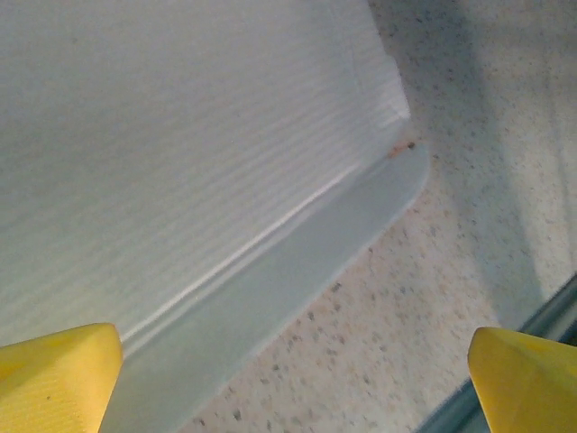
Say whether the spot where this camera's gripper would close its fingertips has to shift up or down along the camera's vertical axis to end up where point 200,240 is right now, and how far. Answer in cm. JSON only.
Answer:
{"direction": "up", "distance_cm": 2.6}

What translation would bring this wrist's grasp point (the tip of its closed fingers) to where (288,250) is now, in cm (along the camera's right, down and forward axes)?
(-0.1, -2.0, 4.8)

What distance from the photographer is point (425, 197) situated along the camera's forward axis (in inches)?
7.75

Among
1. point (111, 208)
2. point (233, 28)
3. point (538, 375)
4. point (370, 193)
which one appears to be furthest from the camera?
point (370, 193)

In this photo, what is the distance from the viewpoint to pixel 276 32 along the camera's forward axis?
0.453ft

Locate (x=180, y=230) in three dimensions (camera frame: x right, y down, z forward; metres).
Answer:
(-0.036, 0.005, 0.116)

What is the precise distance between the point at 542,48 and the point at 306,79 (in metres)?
0.272

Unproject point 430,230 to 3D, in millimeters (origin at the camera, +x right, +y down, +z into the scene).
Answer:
(81, 8, 199)

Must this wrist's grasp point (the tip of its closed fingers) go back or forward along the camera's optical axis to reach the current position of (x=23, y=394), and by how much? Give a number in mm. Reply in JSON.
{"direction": "back", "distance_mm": 31}

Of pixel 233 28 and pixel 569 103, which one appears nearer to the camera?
pixel 233 28

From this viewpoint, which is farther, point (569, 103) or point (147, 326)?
point (569, 103)

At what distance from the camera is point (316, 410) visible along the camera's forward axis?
0.150m

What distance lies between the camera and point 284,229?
0.140 metres

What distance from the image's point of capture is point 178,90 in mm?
115

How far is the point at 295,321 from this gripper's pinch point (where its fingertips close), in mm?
51

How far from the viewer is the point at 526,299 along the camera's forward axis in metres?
0.277

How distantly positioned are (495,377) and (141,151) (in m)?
0.114

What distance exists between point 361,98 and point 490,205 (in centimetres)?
13.9

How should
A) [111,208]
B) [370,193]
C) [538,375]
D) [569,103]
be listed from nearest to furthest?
[538,375]
[111,208]
[370,193]
[569,103]

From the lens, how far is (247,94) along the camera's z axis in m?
0.130

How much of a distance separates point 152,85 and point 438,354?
203mm

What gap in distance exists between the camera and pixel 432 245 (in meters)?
0.201

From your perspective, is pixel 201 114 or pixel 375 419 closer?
pixel 201 114

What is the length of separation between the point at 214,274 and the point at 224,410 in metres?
0.050

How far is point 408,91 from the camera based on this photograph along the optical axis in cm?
18.8

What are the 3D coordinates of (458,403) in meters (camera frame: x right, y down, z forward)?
(0.108, 0.119, 0.220)

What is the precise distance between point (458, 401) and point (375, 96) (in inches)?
7.64
